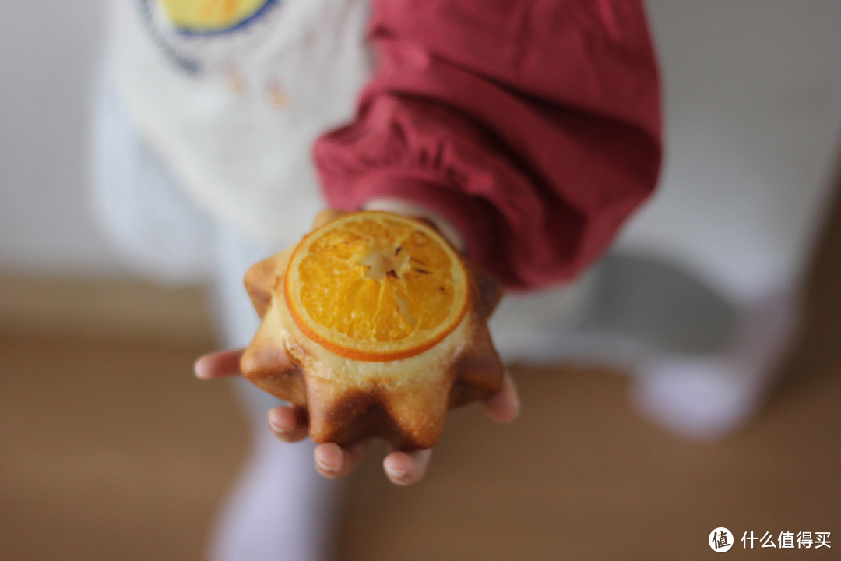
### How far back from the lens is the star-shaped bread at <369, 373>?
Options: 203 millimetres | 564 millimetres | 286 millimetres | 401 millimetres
286 millimetres

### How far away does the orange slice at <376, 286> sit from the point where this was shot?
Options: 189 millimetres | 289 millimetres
289 millimetres

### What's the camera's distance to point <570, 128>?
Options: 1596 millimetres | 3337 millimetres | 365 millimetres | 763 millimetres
365 millimetres

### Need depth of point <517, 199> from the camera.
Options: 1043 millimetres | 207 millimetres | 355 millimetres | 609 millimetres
355 millimetres

